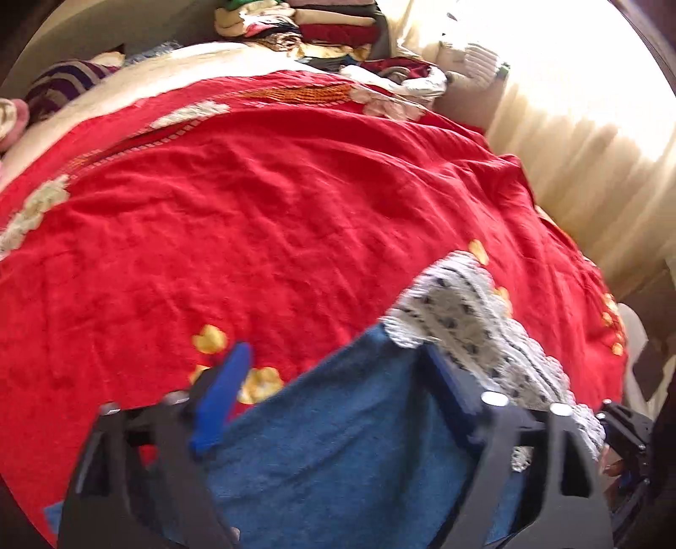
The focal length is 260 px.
### Check: the red bedspread seen at column 296, row 210 nearer than 8.4 centimeters to camera?
No

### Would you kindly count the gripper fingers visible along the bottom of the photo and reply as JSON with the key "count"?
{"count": 2}

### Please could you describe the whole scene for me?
A large red cloth with yellow and cream floral decorations is spread across what looks like a bed, and a piece of blue fabric with a white, lace-edged patterned section lies on it in front of a dark gripper. Folded fabrics are stacked in the background, and a pale curtain hangs on the right with bright light coming through.

### Quick one: depth of the spot at column 414, row 376?
Approximately 9.7 centimeters

### Give the depth of the spot at column 458, row 324 relative to the camera.
Approximately 11.1 centimeters

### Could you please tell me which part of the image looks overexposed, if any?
The upper right, where bright light comes through the pale curtain, looks overexposed.

